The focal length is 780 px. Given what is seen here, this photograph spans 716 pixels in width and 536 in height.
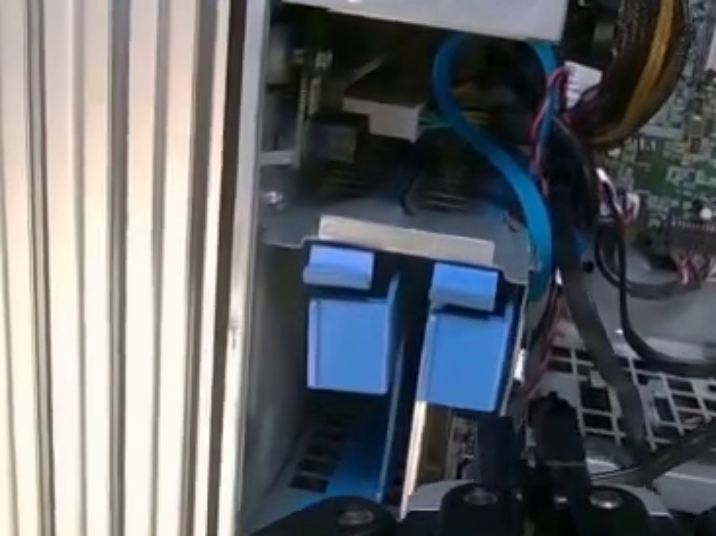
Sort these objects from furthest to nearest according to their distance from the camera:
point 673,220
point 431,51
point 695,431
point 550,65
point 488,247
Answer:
point 673,220, point 695,431, point 431,51, point 550,65, point 488,247

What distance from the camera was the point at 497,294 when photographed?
0.196 m

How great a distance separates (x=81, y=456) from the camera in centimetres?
44.2

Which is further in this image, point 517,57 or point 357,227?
point 517,57

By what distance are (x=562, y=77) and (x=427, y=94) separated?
44 millimetres

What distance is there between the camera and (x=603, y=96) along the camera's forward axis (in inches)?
9.31

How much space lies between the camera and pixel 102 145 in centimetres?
37.5

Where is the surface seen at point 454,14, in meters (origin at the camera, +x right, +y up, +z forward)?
(0.021, 0.054, 0.161)

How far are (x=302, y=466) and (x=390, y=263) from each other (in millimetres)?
117

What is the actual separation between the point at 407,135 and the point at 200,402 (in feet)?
0.766

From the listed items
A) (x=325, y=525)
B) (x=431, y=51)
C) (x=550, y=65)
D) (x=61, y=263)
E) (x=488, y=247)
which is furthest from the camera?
(x=61, y=263)

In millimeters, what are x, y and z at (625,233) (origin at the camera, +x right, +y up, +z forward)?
(113, 14, 317)

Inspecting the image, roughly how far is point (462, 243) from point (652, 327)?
188 mm

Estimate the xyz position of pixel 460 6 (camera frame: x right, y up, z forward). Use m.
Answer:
(0.022, 0.056, 0.160)

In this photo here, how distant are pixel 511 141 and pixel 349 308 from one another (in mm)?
80

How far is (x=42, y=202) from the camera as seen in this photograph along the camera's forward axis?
0.393 meters

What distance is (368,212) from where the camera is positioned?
0.203 meters

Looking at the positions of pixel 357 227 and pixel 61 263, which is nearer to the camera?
pixel 357 227

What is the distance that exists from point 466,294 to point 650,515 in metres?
0.089

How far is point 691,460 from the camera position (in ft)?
0.890

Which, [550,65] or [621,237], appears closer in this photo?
[550,65]

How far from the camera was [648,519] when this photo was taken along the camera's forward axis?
107 millimetres

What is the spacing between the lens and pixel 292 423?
0.932ft
